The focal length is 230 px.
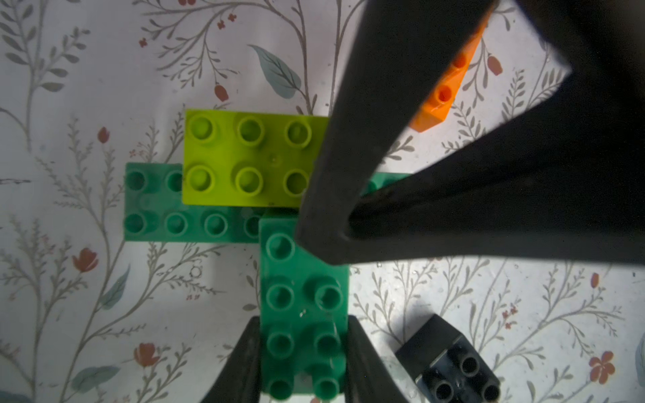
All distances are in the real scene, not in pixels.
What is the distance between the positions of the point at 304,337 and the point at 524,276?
0.430ft

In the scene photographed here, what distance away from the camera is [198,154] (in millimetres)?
78

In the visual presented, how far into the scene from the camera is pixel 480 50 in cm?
12.6

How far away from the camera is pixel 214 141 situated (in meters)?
0.078

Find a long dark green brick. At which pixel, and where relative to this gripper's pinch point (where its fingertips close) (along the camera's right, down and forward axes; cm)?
[157, 209], offset (-6.3, -4.6, 0.0)

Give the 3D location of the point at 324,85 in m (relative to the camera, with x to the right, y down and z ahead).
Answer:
(0.009, -0.053, 0.113)

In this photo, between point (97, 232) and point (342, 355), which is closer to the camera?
point (342, 355)

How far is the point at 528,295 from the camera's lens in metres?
0.125

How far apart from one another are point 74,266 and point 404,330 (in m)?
0.164

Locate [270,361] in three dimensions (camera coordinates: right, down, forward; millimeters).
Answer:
(-12, 52, 78)

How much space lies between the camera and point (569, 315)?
0.127 metres

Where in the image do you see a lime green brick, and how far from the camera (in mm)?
(251,157), 78 mm

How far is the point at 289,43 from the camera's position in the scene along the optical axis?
0.111 m

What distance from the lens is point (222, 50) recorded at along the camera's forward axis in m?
0.108

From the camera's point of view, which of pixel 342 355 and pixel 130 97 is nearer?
pixel 342 355

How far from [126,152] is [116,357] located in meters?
0.090

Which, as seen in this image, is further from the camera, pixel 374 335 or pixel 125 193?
pixel 374 335

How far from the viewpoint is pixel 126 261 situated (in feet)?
0.346

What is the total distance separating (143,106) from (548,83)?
218mm
